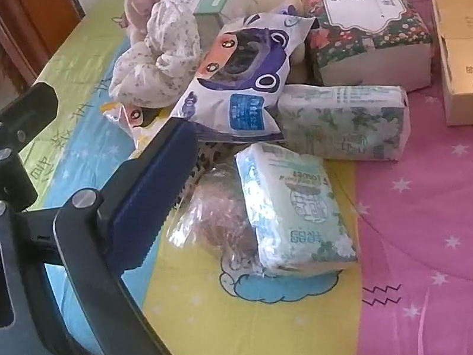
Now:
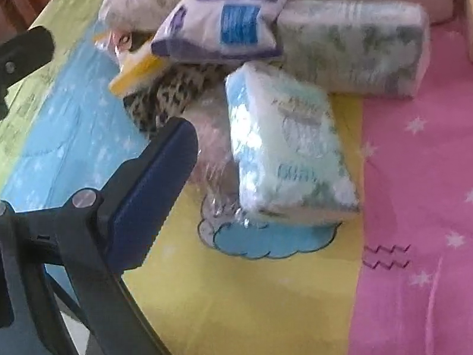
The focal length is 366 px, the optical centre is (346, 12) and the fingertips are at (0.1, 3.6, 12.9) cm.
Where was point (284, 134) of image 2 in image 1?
[292, 205]
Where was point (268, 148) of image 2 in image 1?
[281, 219]
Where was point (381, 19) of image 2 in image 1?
[367, 103]
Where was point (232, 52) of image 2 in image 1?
[241, 136]
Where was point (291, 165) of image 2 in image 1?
[300, 230]
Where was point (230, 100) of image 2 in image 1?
[242, 175]
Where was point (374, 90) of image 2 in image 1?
[363, 156]
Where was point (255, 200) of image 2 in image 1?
[274, 259]
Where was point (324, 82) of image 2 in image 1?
[320, 152]
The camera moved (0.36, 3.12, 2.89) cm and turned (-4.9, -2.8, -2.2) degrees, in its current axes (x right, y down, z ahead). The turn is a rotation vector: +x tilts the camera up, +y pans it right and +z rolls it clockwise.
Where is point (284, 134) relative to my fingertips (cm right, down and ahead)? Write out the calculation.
In image 1: (292, 205)
Lens distortion: too large to triangulate
Depth ≈ 14.6 cm
Right of the camera ≈ -2.6 cm
Down from the camera ≈ 5.1 cm
Offset = (right, down, depth) - fingertips = (-2.6, 5.1, 14.6) - (0.1, 3.6, 12.9) = (-2.7, 1.5, 1.7) cm
Is that point where the fingertips would close? no
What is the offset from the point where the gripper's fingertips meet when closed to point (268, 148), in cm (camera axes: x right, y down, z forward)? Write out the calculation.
In image 1: (281, 219)
Lens distortion: too large to triangulate
Depth ≈ 13.6 cm
Right of the camera ≈ -3.1 cm
Down from the camera ≈ 5.4 cm
Offset = (right, down, depth) - fingertips = (-3.1, 5.4, 13.6) - (0.1, 3.6, 12.9) = (-3.2, 1.8, 0.7) cm
Is that point where the fingertips would close? no
